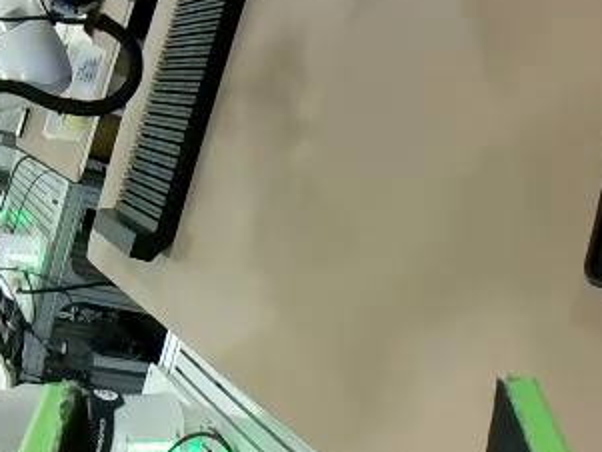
What distance separates point (305, 223) from the camera?
62.4 cm

Depth estimate for point (37, 327), please.
193.7 cm

Work out how much farther point (57, 267) lies from the camera than point (325, 149) does.
135.1 cm

how far away is point (47, 179) from point (531, 79)
195.3 cm

Which sits in front relative to the camera, point (531, 79) or point (249, 277)?
Point (531, 79)

